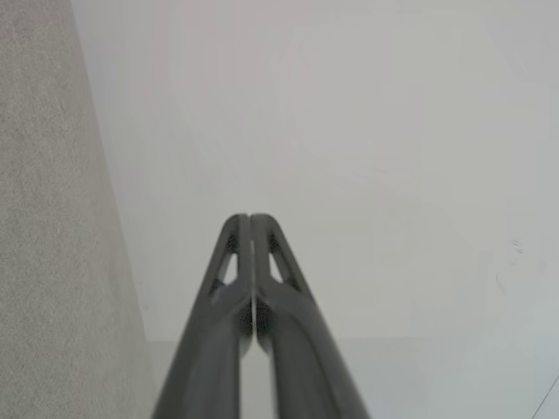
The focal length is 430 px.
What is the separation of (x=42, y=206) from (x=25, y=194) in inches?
0.89

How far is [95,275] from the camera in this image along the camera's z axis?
38.3 centimetres

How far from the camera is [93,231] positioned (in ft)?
1.25

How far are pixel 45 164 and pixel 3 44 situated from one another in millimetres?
84

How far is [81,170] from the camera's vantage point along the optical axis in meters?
0.35

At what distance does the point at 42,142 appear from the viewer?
0.28m

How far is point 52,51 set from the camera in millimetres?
298

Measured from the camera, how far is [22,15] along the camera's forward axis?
257 mm

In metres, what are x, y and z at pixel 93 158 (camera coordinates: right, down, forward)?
(-0.169, -0.046, 0.382)

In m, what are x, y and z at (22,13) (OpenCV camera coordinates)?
(-0.166, -0.126, 0.257)

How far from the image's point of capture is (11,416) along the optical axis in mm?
256

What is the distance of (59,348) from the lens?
12.26 inches

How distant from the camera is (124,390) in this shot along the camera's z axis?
18.84 inches

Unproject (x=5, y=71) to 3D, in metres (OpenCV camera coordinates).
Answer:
(-0.161, -0.081, 0.238)
